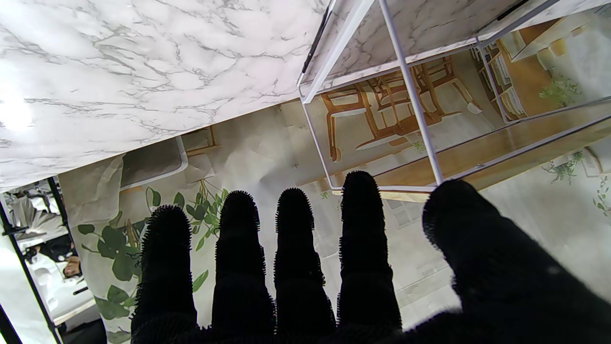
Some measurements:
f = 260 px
**Question:** How far away does the spot at (x=194, y=250) sit from the point where this was shot?
[A] 24 centimeters
[B] 40 centimeters
[C] 66 centimeters
[D] 15 centimeters
**Answer:** C

**Question:** Which lies at a shorter distance from the camera: the spot at (x=30, y=330) or the spot at (x=538, y=106)?
[A] the spot at (x=30, y=330)
[B] the spot at (x=538, y=106)
**Answer:** B

**Question:** So which is further, the spot at (x=79, y=22) or the spot at (x=412, y=285)?
[A] the spot at (x=412, y=285)
[B] the spot at (x=79, y=22)
**Answer:** A

**Question:** Please tell me whether the spot at (x=76, y=274) or the spot at (x=338, y=20) is farther from the camera.
[A] the spot at (x=338, y=20)
[B] the spot at (x=76, y=274)
**Answer:** B

